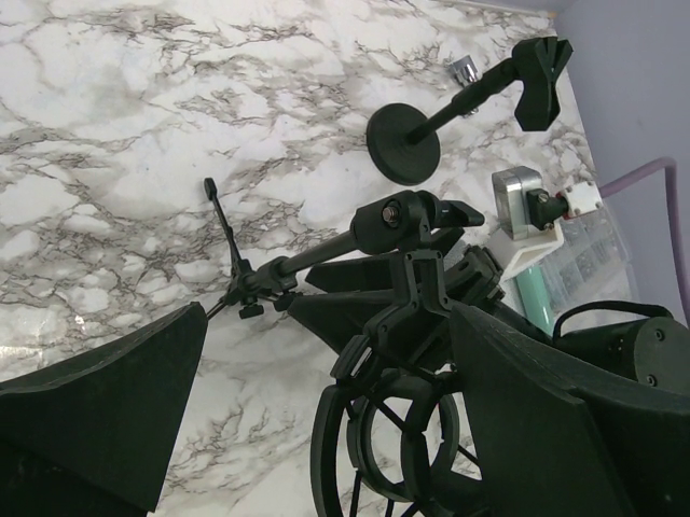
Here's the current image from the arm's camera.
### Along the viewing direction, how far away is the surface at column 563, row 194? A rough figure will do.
248 mm

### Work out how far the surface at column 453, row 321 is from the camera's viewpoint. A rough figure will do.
145 mm

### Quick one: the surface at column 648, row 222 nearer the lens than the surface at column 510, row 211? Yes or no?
no

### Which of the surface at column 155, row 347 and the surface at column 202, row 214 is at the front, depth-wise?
the surface at column 155, row 347

